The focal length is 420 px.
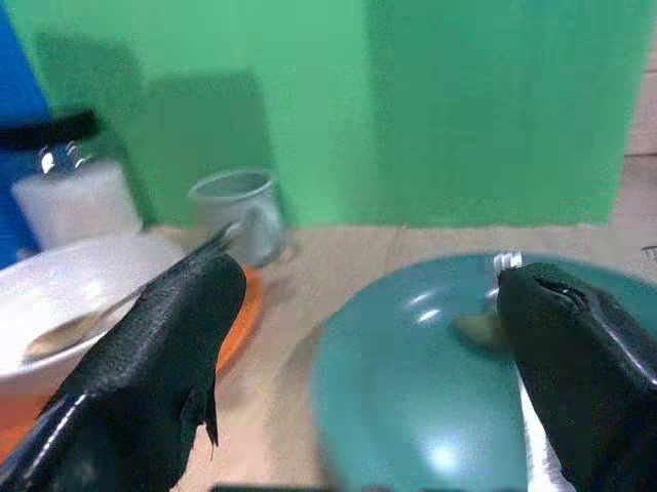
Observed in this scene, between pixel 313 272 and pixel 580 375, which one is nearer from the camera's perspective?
pixel 580 375

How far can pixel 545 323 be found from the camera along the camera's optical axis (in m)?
0.080

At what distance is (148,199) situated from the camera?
51.7 cm

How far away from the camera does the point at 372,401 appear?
24.1 cm

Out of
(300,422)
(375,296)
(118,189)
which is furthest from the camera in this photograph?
(118,189)

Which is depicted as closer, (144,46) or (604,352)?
(604,352)

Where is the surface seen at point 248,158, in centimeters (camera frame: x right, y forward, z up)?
(-8.9, 46.0, 9.8)

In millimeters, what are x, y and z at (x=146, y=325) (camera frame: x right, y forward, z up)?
(-29, 67, -12)

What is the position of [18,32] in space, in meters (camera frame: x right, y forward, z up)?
(-0.330, 0.446, 0.230)

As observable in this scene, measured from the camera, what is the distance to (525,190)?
413 millimetres

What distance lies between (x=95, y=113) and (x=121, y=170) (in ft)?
0.223

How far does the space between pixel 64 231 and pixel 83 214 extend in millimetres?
27

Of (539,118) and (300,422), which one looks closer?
(300,422)

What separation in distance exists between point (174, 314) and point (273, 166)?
0.401 metres

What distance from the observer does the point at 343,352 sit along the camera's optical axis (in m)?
0.261

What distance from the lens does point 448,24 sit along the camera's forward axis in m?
0.358

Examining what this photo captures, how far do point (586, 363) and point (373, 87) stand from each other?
36.9 cm

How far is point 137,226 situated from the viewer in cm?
50.7

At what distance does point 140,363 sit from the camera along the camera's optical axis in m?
0.062

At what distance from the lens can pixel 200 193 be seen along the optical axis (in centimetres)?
42.1

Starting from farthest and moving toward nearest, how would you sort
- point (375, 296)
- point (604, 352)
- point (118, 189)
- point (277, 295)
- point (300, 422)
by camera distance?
point (118, 189)
point (277, 295)
point (375, 296)
point (300, 422)
point (604, 352)

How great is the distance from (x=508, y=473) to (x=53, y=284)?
1.131ft
